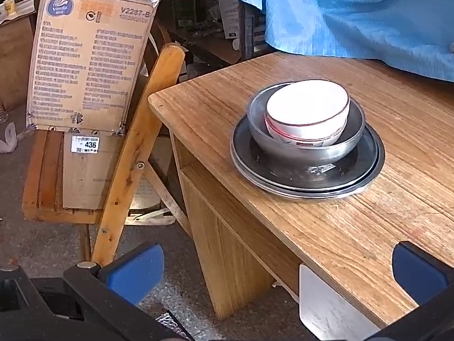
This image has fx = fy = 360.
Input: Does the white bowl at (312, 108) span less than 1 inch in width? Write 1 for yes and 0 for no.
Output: 0
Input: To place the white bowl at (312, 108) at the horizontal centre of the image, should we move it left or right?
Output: left
